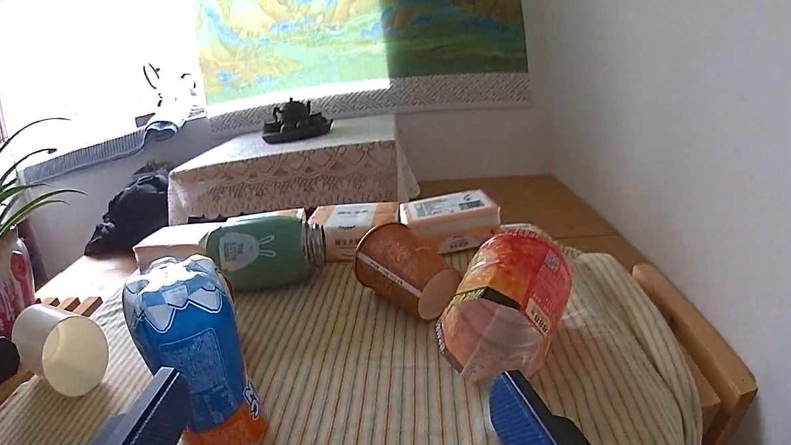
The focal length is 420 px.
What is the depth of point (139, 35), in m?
2.120
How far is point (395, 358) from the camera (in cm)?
32.5
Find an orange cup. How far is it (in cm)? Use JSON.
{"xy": [412, 276], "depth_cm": 34.7}
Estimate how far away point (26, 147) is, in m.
2.148
